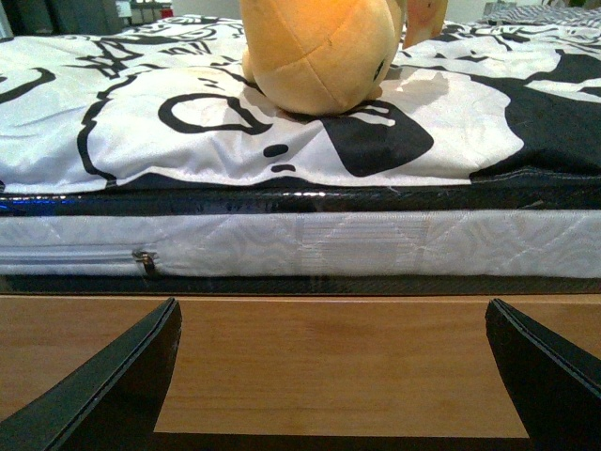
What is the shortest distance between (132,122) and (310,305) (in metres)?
0.176

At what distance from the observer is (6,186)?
24.2cm

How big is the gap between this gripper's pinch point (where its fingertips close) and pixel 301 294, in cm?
17.9

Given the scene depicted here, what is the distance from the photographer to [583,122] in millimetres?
258

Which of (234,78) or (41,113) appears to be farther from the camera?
(234,78)

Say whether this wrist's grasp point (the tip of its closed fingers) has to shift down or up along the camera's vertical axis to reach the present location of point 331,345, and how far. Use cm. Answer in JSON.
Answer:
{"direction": "down", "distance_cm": 6.7}

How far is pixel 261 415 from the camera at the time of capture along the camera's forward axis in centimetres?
33.0

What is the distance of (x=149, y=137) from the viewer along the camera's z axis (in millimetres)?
239

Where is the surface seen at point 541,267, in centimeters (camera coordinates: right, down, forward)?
(17.4, 2.7, 26.7)

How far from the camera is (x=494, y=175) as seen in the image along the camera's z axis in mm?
242

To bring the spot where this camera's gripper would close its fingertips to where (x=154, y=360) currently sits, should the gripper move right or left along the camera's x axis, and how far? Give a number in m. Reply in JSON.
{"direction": "left", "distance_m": 0.041}

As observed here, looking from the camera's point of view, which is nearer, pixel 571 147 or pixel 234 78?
pixel 571 147

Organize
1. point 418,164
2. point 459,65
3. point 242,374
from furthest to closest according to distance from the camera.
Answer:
point 459,65, point 242,374, point 418,164

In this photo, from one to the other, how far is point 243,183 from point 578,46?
0.660 meters

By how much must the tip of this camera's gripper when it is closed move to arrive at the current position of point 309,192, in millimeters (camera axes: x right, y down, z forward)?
(-2, -46, 140)

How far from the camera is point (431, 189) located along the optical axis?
0.240m

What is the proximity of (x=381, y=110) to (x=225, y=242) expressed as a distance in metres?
0.144

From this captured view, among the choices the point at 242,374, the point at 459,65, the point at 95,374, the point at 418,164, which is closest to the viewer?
the point at 95,374

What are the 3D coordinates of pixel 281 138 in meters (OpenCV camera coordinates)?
(-0.012, -0.059, 0.243)

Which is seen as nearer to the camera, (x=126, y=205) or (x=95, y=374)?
(x=95, y=374)

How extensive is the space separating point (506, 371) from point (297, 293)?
194 mm

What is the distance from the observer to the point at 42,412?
6.1cm

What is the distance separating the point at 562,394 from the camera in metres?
0.075

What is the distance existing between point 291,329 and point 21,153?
219 mm

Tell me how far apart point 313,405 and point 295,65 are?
270 millimetres

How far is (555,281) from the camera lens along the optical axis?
0.275m

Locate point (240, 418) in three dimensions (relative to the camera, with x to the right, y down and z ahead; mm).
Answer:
(-53, 169, 332)
